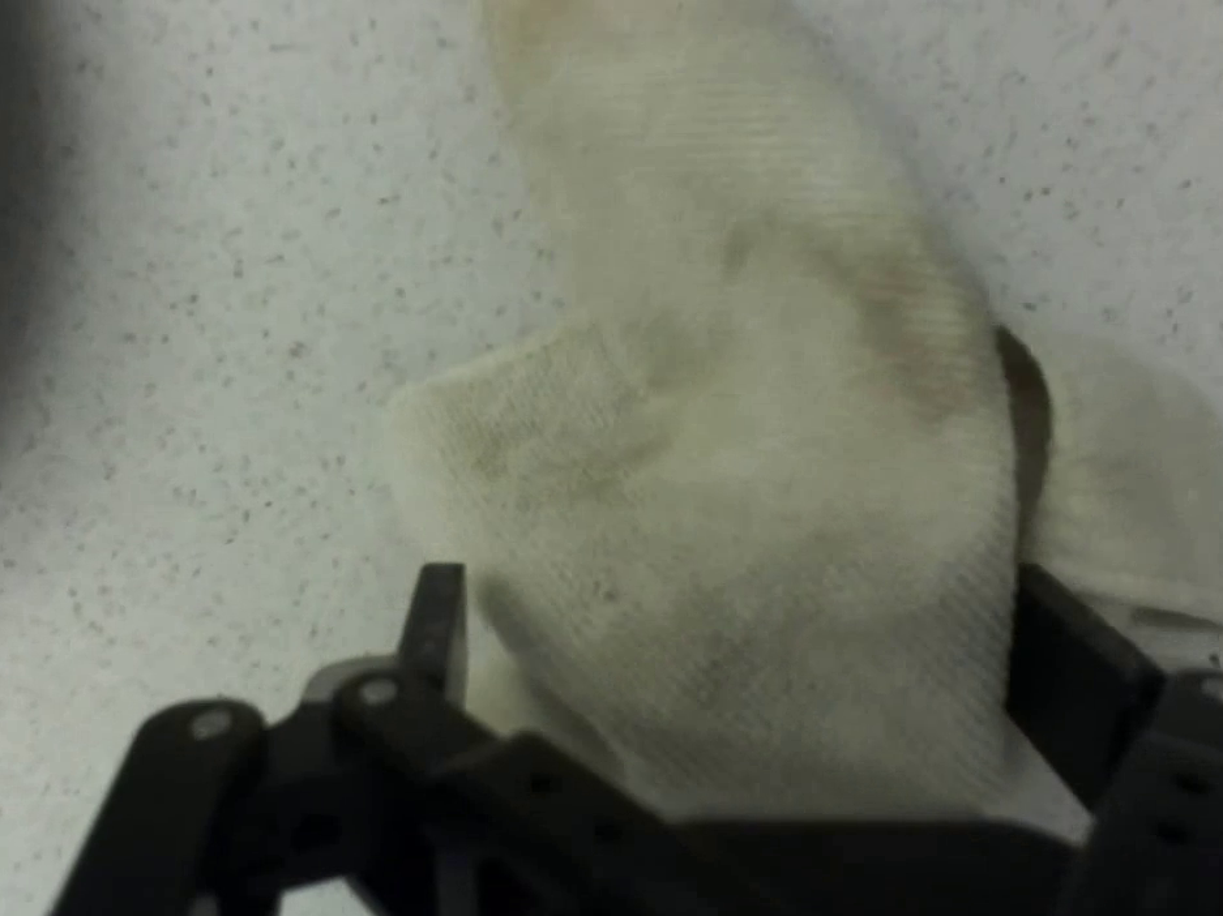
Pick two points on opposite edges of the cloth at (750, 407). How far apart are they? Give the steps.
True size: about 16.4 cm
Endpoints: (392, 407), (1213, 407)
Size in pixels = 1213 - 392 = 821 px
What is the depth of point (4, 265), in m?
0.205
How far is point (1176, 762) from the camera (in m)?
0.094
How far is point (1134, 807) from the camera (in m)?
0.088
